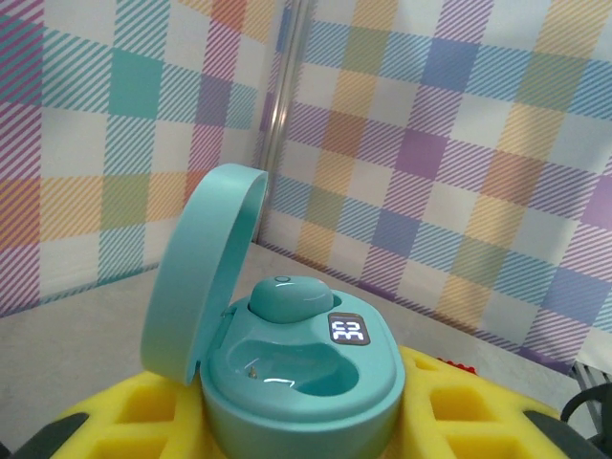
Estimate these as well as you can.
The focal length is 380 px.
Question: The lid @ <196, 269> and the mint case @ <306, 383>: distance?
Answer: Looks like 3.3 cm.

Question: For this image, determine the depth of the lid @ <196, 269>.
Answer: About 5.5 cm.

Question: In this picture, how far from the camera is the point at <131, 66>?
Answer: The depth is 53.0 cm.

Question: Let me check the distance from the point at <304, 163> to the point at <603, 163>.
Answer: The distance is about 57.5 cm.

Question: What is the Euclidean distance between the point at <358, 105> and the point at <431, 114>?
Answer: It comes to 15.7 cm.

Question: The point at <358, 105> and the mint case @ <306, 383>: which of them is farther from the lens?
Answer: My answer is the point at <358, 105>.

